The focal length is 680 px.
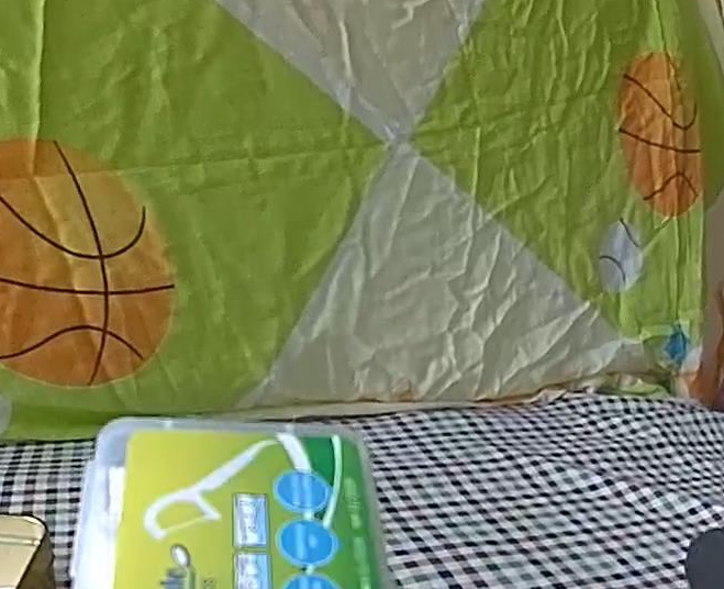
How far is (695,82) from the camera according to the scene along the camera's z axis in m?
0.62

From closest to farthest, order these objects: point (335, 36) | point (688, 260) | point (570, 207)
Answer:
point (335, 36) < point (570, 207) < point (688, 260)

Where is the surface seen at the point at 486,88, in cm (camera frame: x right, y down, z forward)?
(10.0, -16.2, 50.3)

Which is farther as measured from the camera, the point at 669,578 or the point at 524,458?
the point at 524,458

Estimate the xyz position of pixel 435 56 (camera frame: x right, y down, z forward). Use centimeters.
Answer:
(6.0, -17.8, 47.8)

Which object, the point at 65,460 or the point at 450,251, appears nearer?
the point at 65,460

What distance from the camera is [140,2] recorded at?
0.38 metres

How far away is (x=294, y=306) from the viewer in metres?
0.46

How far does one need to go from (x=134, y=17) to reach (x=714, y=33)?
618 millimetres

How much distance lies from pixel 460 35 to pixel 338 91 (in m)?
0.12

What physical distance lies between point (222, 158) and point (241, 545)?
349 millimetres

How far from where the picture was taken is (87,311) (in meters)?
0.39

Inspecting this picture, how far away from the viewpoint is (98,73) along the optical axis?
1.212 feet

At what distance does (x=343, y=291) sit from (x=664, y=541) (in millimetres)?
269

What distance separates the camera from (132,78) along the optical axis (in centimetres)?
38.0

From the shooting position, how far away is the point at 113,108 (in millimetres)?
377

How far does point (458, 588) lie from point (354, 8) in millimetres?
372

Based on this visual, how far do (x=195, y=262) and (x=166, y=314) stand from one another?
38 millimetres

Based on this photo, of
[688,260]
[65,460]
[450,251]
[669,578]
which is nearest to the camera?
[669,578]

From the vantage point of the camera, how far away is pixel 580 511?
1.277 ft

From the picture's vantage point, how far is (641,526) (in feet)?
1.23

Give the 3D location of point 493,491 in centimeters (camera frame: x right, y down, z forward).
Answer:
(8.6, 12.0, 40.6)

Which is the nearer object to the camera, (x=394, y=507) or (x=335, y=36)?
(x=394, y=507)
